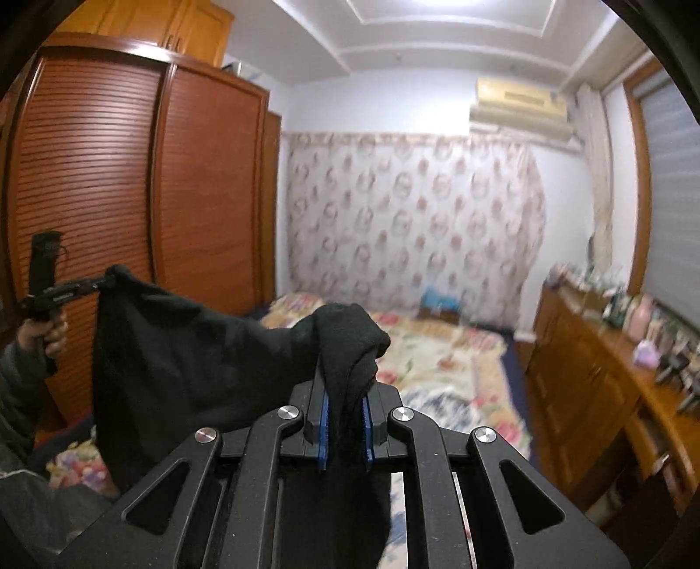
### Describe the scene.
A gripper holds up a piece of dark cloth in a bedroom, while a hand at the left holds another device gripping the cloth's other end. Behind it are a bed with floral bedding and a patterned curtain, with a large wooden wardrobe on the left. A long wooden cabinet on the right is cluttered with bottles and other small items.

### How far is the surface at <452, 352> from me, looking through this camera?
roughly 4.1 feet

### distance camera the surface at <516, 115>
roughly 4.5 feet

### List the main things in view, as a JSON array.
["gripper", "dark cloth", "bed", "wardrobe", "patterned curtain", "air conditioner", "wooden cabinet", "bottles", "window", "hand"]

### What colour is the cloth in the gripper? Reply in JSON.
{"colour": "black"}

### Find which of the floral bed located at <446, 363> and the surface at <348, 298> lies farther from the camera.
the surface at <348, 298>

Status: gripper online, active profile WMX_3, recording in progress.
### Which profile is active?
The active profile is WMX_3.

